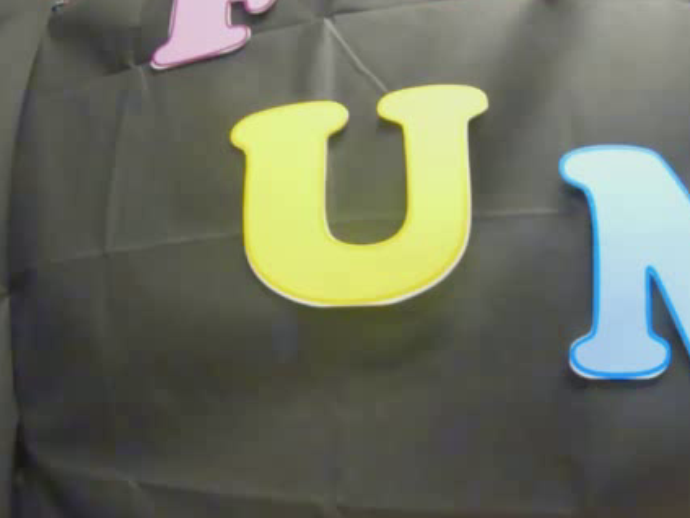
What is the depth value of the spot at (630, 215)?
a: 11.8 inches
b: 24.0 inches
b
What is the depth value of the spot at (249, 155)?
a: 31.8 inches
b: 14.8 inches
a
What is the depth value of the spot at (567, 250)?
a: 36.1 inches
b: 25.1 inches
b
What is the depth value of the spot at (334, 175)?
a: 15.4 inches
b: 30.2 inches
b
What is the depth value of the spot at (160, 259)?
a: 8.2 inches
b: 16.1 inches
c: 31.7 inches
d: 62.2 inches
c
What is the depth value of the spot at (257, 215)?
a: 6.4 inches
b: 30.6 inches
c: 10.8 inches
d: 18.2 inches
b
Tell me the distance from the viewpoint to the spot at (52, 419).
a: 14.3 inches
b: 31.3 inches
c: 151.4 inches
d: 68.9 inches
b
